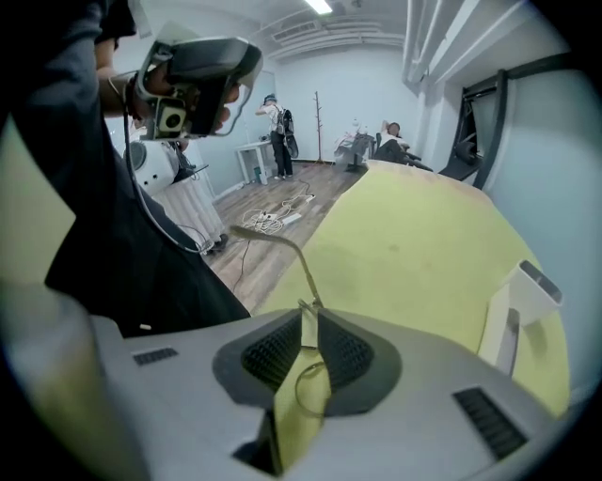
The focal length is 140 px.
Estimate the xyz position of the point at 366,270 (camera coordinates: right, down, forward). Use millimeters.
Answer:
(100, 52, 221)

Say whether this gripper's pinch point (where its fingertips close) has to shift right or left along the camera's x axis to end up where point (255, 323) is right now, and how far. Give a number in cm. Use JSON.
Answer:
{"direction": "left", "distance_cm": 2.4}

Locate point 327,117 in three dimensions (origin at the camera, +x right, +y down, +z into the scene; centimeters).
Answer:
(46.6, -259.5, 246.3)

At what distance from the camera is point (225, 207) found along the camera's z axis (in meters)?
2.054

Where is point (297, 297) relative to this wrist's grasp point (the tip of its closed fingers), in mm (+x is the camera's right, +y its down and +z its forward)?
(-5, 34, 93)

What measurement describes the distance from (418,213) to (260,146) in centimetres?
276.0

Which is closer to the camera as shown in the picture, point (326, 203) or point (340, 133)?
point (326, 203)

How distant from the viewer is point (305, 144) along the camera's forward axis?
3.059 metres

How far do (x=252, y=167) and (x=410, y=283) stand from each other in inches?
124.26

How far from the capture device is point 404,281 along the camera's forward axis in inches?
7.72

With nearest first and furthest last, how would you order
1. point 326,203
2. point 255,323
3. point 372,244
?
point 255,323 → point 372,244 → point 326,203

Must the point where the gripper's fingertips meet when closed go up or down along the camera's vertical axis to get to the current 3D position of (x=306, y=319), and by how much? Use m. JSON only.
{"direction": "down", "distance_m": 0.056}

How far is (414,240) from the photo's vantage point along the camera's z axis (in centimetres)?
25.9

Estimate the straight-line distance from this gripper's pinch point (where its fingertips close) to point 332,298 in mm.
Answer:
102

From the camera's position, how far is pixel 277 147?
2.362 meters

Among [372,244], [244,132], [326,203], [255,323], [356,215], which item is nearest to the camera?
[255,323]

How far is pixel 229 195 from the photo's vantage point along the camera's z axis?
2.365 meters

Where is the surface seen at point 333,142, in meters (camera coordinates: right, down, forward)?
(0.612, -2.160, 2.770)

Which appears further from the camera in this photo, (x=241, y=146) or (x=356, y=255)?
(x=241, y=146)

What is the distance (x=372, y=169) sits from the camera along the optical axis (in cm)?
62.4

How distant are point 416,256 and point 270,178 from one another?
3.000 metres

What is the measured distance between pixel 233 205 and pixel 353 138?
2450 mm

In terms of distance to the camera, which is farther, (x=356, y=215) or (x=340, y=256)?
(x=356, y=215)

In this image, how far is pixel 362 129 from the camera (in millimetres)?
2324

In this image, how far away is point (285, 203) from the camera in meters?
1.956

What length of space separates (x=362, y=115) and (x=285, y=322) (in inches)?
135.02

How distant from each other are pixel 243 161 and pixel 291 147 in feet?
3.184
